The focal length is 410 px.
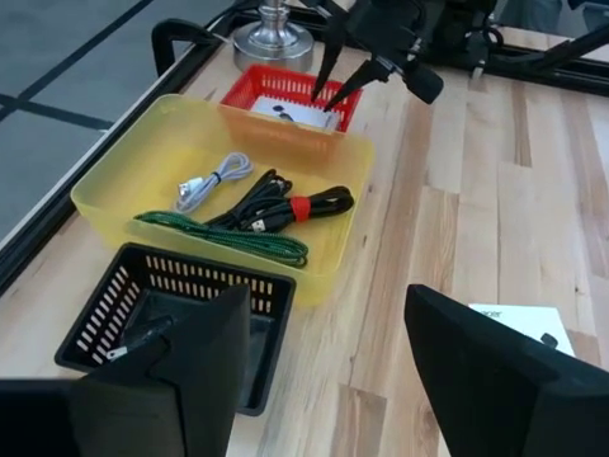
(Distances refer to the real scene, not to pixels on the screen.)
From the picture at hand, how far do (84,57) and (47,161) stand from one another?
888 millimetres

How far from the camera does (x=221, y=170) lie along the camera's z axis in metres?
0.461

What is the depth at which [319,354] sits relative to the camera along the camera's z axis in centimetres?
35.5

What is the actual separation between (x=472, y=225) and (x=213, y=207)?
0.287 metres

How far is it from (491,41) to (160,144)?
56.3 centimetres

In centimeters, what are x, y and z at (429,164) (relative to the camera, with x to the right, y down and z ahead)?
(15.7, -8.1, 52.4)

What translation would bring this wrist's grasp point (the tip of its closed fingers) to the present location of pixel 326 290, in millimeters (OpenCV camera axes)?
(12, 34, 250)

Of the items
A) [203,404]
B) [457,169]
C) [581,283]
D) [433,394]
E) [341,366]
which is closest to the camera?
[203,404]

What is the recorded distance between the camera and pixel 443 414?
86 millimetres

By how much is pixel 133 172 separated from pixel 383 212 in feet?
0.919

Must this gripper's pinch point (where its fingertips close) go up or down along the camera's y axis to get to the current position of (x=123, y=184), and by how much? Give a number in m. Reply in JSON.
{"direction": "up", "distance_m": 0.067}

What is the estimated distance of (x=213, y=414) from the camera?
7.4cm

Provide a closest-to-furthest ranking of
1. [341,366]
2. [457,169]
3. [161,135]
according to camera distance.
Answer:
[341,366]
[161,135]
[457,169]

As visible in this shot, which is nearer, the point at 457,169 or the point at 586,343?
the point at 586,343

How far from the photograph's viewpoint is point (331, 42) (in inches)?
16.67

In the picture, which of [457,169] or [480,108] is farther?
[480,108]

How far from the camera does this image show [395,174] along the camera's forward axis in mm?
507

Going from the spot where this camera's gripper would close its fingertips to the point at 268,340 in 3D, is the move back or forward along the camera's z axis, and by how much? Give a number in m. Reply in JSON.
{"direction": "forward", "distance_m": 0.238}

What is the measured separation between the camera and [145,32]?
2.494m

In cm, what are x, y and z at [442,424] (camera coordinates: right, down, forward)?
(2.9, 4.2, 8.8)

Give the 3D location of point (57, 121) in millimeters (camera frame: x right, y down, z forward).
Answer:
(-1157, -502, 1884)

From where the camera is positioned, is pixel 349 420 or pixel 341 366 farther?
pixel 341 366

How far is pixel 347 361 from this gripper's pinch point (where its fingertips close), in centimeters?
26.2

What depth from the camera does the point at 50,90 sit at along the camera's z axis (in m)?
2.039

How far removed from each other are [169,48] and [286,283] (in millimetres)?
508

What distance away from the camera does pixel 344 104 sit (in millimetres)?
533

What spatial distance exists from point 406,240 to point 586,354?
19.0cm
